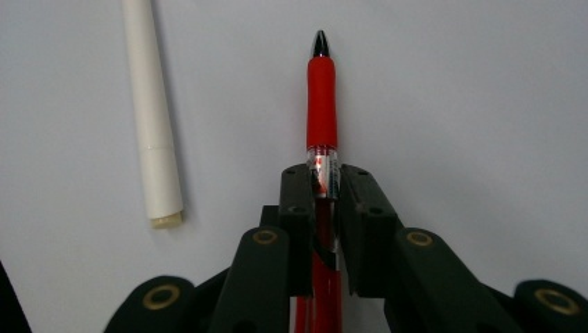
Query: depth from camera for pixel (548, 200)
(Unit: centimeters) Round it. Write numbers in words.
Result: Twelve centimetres
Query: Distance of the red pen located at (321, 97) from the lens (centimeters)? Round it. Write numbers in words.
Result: Ten centimetres
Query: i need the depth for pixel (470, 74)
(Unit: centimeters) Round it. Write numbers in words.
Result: Thirteen centimetres
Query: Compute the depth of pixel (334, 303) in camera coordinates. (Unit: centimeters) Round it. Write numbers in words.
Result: Nine centimetres
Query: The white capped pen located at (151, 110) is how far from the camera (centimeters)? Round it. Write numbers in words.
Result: Twelve centimetres
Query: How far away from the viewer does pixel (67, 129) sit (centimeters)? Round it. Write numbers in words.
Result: Thirteen centimetres
